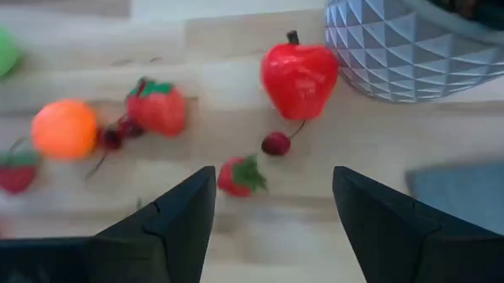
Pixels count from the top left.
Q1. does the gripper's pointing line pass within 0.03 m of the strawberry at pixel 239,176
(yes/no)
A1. No.

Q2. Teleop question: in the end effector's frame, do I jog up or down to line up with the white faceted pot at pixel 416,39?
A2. Shift up.

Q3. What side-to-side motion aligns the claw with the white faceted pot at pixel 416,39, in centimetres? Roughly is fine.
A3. From here, 6 cm to the right.

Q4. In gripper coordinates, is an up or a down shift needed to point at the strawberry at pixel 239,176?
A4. The gripper should go down.

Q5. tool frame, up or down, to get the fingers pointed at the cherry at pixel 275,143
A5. You'd move down.

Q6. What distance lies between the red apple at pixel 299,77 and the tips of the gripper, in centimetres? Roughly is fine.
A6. Approximately 10 cm.

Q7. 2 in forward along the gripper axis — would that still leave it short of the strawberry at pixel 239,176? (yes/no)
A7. Yes.

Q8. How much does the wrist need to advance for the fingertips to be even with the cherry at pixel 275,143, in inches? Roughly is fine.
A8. Something like 4 in.

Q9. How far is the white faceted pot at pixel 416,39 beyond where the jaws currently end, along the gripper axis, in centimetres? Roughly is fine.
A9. Close to 3 cm.

